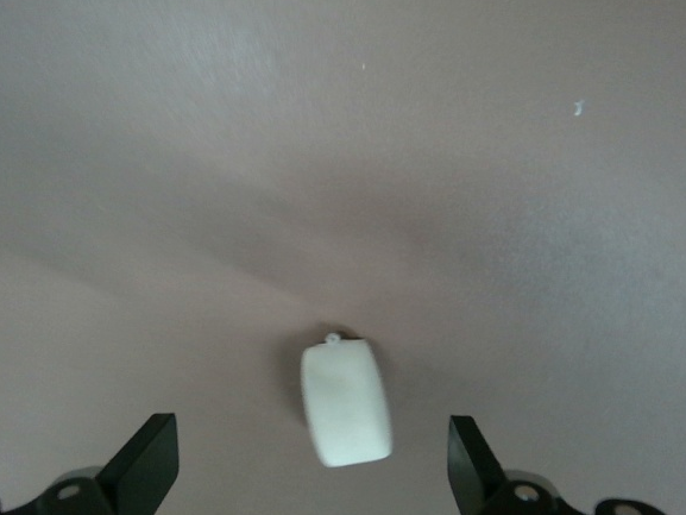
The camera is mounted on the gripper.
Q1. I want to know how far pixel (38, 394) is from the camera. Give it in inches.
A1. 10.1

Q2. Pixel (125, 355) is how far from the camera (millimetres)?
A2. 250

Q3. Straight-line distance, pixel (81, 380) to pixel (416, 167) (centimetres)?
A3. 21.6

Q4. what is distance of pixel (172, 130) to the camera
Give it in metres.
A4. 0.220

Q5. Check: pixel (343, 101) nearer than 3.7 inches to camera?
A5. no

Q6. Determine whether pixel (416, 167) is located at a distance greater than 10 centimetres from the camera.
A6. yes

